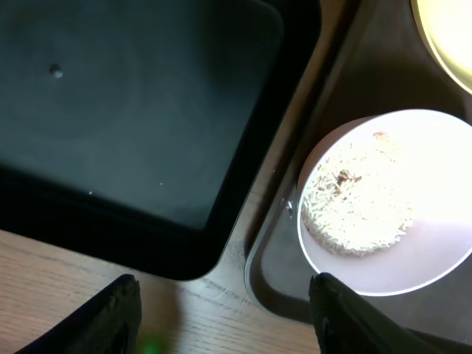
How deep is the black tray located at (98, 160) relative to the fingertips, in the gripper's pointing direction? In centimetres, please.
about 13.1cm
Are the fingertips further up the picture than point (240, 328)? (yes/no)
yes
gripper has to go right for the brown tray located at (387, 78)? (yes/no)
yes
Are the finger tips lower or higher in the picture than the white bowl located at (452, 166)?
lower
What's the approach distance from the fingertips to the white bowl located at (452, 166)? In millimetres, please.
about 118mm
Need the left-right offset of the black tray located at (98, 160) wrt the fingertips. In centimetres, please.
left by 8.4cm
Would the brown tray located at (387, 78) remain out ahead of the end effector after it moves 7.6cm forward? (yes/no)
yes
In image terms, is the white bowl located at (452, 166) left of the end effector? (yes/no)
no
